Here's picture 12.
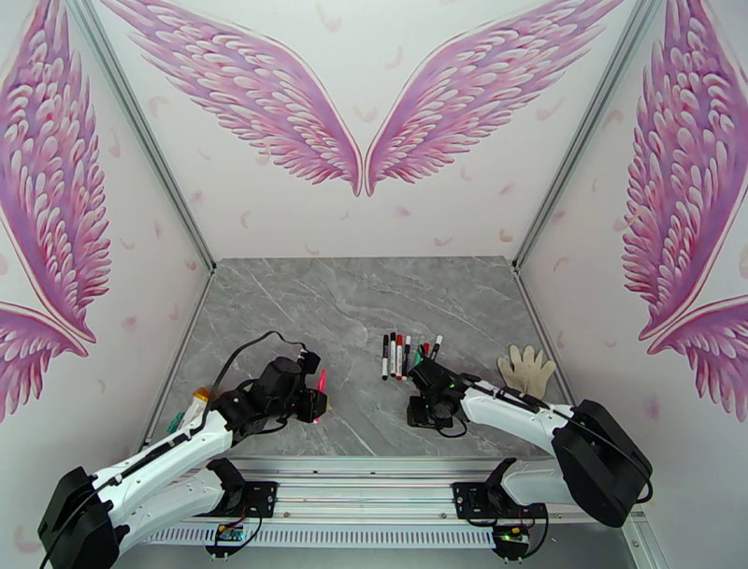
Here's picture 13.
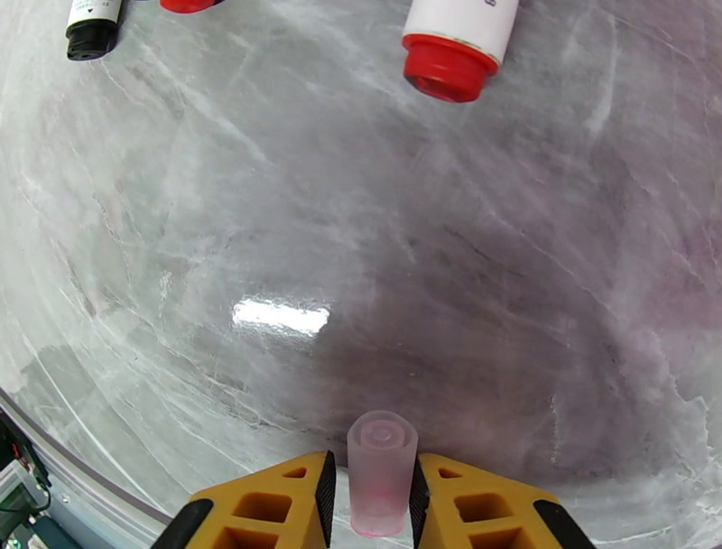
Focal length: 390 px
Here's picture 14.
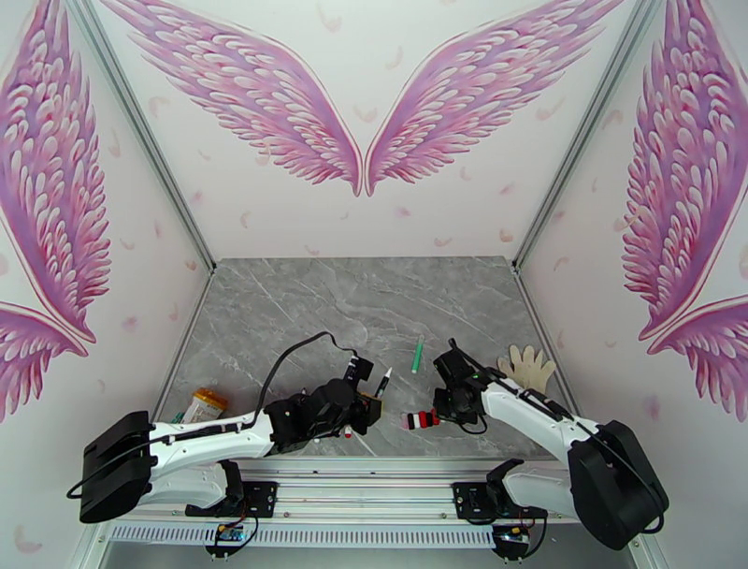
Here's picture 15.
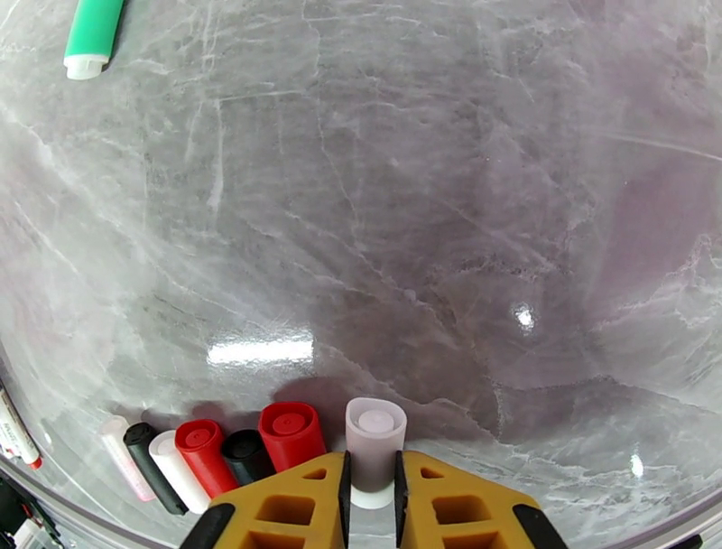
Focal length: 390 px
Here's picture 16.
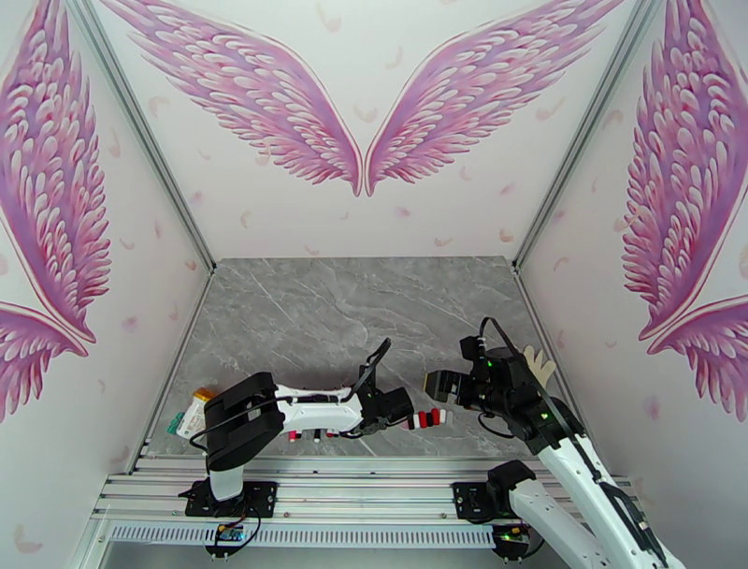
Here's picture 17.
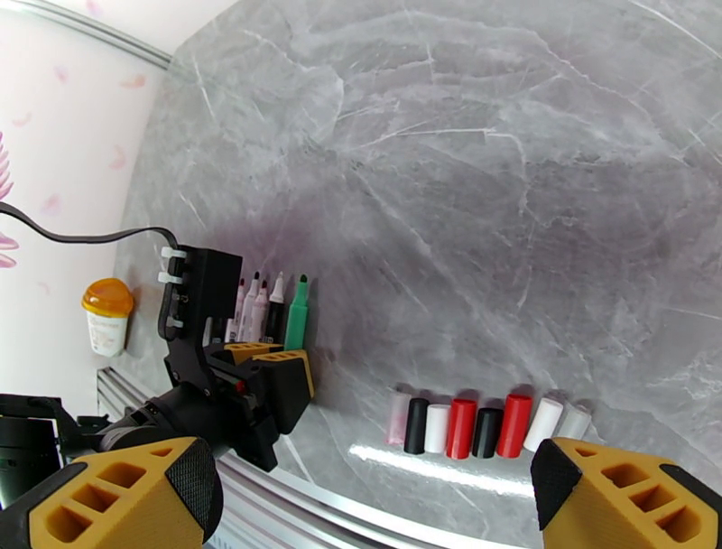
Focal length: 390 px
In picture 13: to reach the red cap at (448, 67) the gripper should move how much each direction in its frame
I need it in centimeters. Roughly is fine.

1cm to the right / 9cm up / 0cm back

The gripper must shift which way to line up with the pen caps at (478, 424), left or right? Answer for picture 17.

Right

